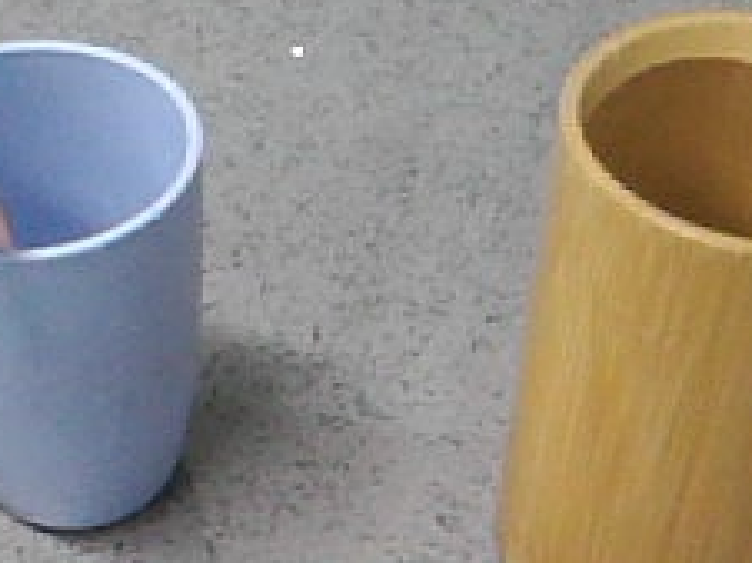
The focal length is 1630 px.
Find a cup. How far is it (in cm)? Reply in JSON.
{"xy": [51, 341], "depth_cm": 36.1}
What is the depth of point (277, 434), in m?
0.454
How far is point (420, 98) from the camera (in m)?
0.556
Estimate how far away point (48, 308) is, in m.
0.352
